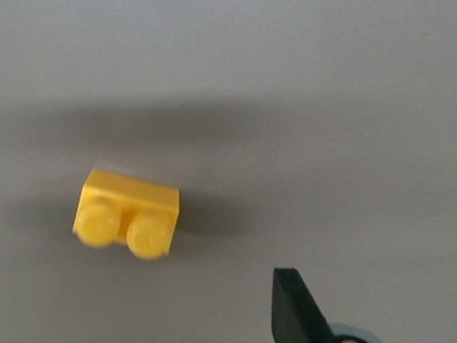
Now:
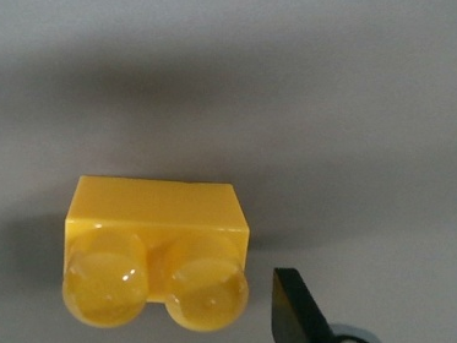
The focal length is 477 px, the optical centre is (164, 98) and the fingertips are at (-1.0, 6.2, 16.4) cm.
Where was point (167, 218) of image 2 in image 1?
[136, 197]
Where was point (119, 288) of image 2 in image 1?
[104, 226]
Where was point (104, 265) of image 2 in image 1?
[99, 212]
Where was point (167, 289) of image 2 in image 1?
[129, 231]
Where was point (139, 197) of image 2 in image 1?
[123, 185]
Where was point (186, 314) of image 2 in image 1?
[137, 245]
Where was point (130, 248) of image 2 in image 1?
[114, 207]
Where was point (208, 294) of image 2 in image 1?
[149, 236]
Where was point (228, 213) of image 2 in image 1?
[170, 200]
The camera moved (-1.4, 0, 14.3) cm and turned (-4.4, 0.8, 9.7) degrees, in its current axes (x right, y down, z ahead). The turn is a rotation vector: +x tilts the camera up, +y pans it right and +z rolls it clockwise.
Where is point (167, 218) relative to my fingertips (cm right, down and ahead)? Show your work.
Same point in image 1: (136, 197)
Lens distortion: small
Without the rotation = (136, 197) rotated by (4.4, -0.8, -9.7) degrees = (144, 163)
Disparity in y = 163 - 218 = -55 px
Pixels from centre = 163 - 98 = 65 px
Depth = (focal length * move down - pixels from centre * move ahead) / disparity = (477 * 0 - 65 * 14.3) / (-55) = (0 - 929.5) / (-55) = -929.5 / (-55) = 16.9 cm
Right of the camera = (x - centre x) * depth / focal length = (167 - 164) * 16.9 / 477 = 0.1 cm
Down from the camera = (y - centre y) * depth / focal length = (218 - 98) * 16.9 / 477 = 4.3 cm
From the fingertips = (right, down, depth) - fingertips = (0.1, 4.3, 16.9) - (-1.0, 6.2, 16.4) = (1.1, -1.9, 0.5) cm
Between the fingers? no
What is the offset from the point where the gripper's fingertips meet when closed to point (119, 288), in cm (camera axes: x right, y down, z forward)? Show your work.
Same point in image 1: (104, 226)
Lens distortion: small
Without the rotation = (104, 226) rotated by (4.4, -0.8, -9.7) degrees = (117, 196)
Disparity in y = 196 - 288 = -92 px
Pixels from centre = 196 - 98 = 98 px
Depth = (focal length * move down - pixels from centre * move ahead) / disparity = (477 * 0 - 98 * 14.3) / (-92) = (0 - 1401.4) / (-92) = -1401.4 / (-92) = 15.2 cm
Right of the camera = (x - centre x) * depth / focal length = (119 - 164) * 15.2 / 477 = -1.4 cm
Down from the camera = (y - centre y) * depth / focal length = (288 - 98) * 15.2 / 477 = 6.1 cm
From the fingertips = (right, down, depth) - fingertips = (-1.4, 6.1, 15.2) - (-1.0, 6.2, 16.4) = (-0.4, -0.1, -1.2) cm
Between the fingers? yes
